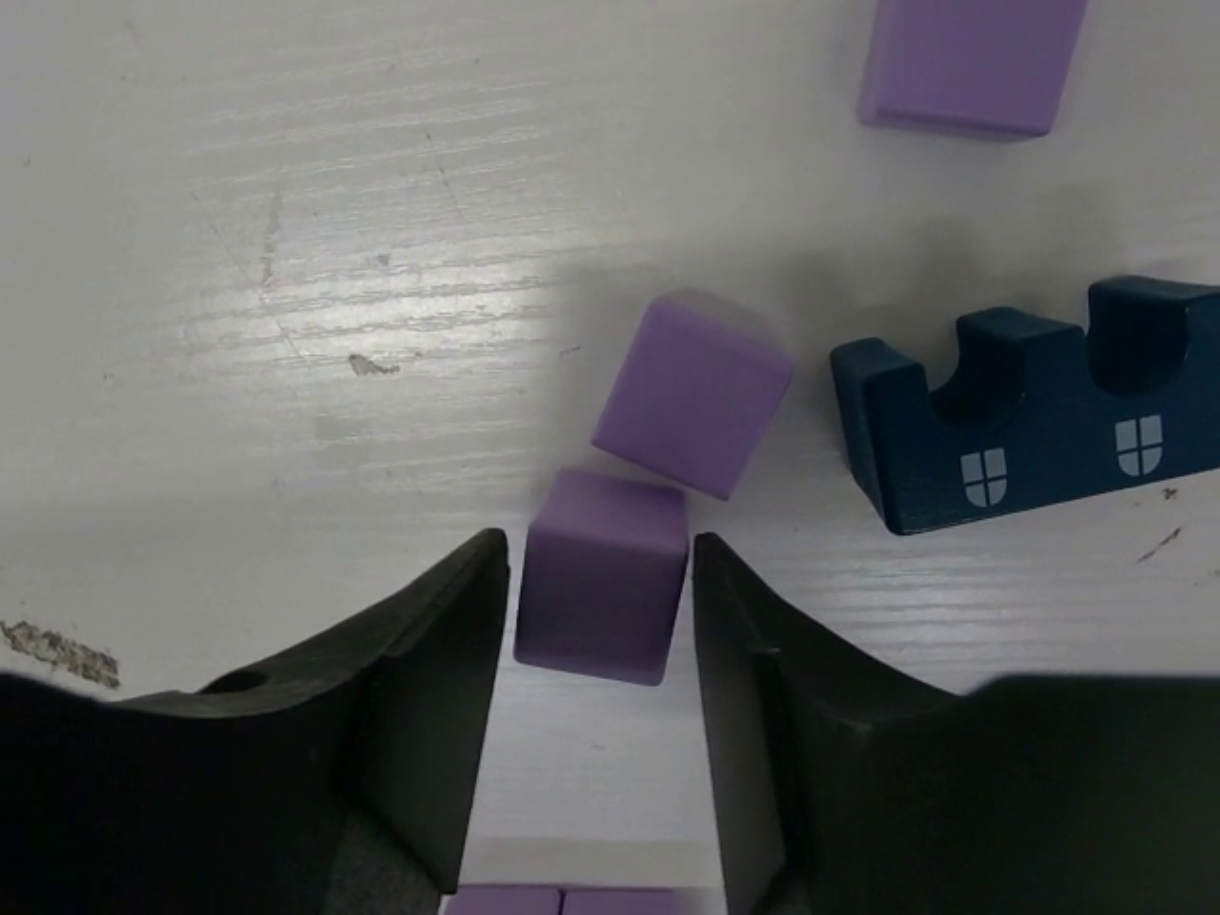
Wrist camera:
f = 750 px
the purple cube est. width (mm): 29
the purple cube camera depth (mm): 136
3D dist the dark blue notched block at pixel (1030, 448) to the purple cube at pixel (601, 607) (mm): 78
the dark blue notched block z-depth (mm): 122
